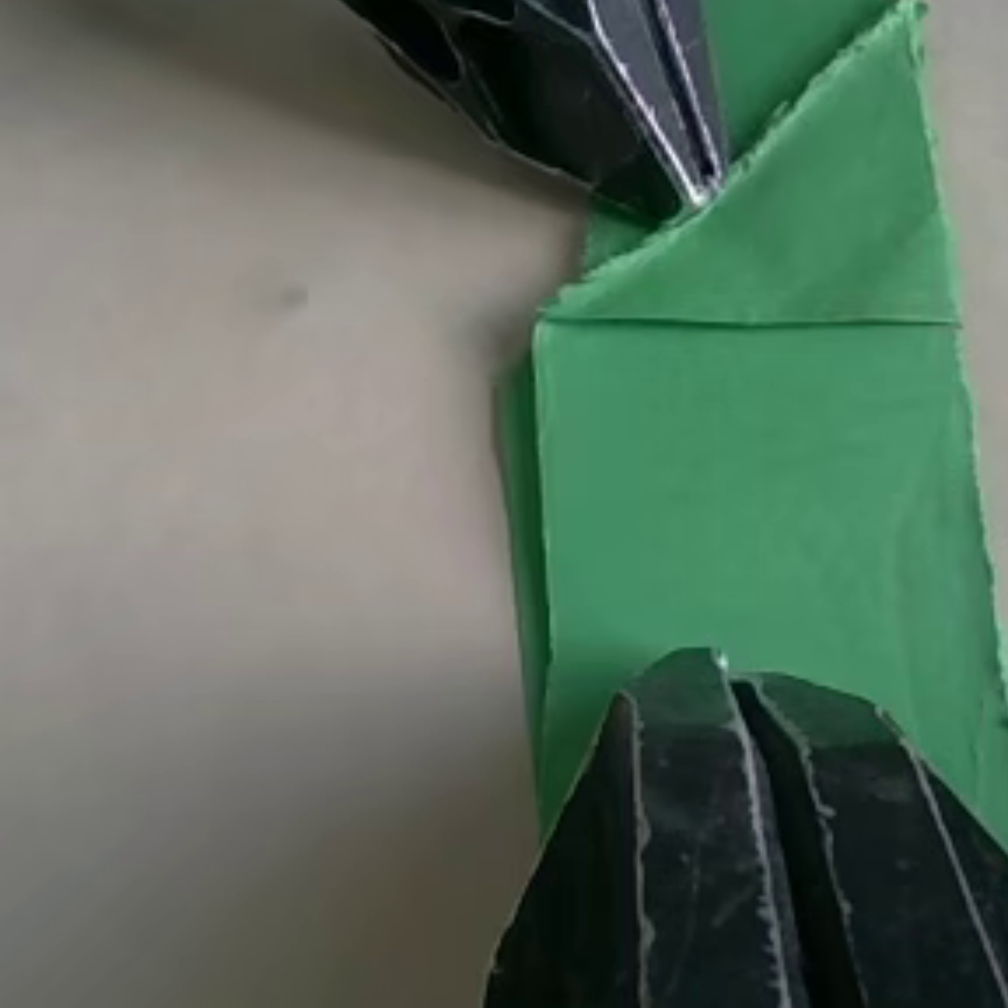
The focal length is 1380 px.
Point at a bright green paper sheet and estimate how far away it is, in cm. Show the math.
Pixel: (740, 463)
Edge pixels: (506, 407), (957, 345)
Size in pixels = sqrt((957 - 506)**2 + (407 - 345)**2) = 455 px
Actual size ~ 3.9 cm
Depth = focal length * actual size / size in pixels = 1380 * 3.9 / 455 = 11.8 cm
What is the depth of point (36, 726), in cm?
9.9
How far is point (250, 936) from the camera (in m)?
0.09
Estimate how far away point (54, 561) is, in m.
0.10
